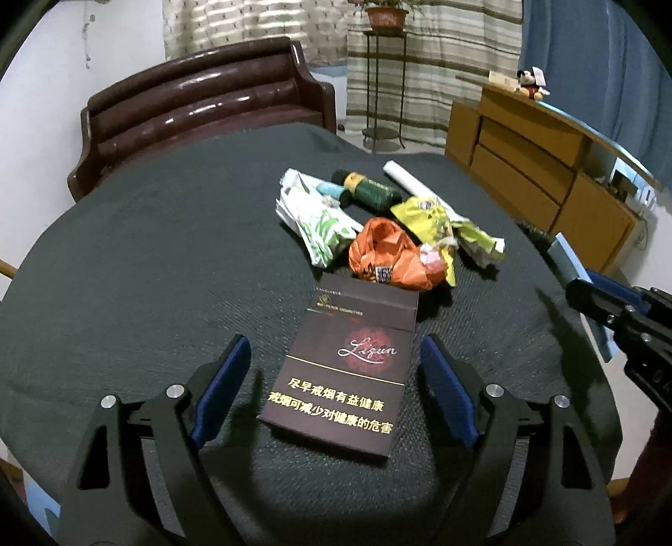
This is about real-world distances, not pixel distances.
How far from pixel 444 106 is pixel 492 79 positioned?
648 mm

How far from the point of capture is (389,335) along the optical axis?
0.367ft

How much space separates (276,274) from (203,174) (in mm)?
213

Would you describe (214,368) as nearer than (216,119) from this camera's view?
Yes

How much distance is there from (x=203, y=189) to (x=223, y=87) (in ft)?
5.984

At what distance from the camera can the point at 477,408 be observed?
0.064 metres

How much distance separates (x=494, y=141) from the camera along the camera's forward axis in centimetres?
103.5

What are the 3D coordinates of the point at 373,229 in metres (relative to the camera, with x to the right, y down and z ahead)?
(0.021, -0.024, 0.147)

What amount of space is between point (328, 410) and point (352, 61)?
2243mm

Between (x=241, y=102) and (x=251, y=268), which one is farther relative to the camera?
(x=241, y=102)

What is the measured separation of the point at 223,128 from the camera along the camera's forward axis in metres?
1.327

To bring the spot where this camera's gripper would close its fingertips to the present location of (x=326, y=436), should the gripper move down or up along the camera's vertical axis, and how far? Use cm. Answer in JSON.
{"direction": "down", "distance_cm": 2.7}

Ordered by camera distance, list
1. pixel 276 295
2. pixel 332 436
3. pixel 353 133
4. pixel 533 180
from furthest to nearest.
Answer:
pixel 353 133, pixel 533 180, pixel 276 295, pixel 332 436

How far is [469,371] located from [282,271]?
12.7 centimetres

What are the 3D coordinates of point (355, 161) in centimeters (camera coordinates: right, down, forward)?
(2.1, -12.8, 28.3)

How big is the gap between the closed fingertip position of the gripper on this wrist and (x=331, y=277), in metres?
0.032

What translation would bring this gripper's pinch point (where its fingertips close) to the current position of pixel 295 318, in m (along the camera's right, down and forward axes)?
(-0.023, -0.008, 0.012)

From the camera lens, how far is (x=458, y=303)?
0.145 m

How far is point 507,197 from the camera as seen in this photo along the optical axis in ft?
3.551

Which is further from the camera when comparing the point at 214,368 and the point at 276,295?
the point at 276,295

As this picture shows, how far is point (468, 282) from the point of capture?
0.513 feet

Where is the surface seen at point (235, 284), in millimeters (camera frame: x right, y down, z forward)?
(-67, 9, 161)

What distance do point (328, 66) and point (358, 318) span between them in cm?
225.4

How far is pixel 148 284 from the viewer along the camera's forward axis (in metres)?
0.161

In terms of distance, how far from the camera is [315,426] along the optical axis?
8.5 cm

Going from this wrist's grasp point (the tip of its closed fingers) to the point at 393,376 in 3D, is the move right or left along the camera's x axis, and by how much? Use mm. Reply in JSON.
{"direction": "right", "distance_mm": 23}

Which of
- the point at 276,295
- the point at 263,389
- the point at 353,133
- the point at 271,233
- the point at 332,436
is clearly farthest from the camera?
the point at 353,133
